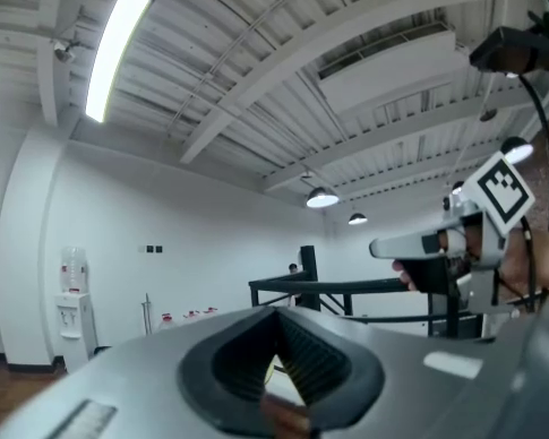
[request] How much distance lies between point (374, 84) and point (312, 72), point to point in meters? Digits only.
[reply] 0.61
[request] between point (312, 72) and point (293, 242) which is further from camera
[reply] point (293, 242)
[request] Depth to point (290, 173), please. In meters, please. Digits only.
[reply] 3.22
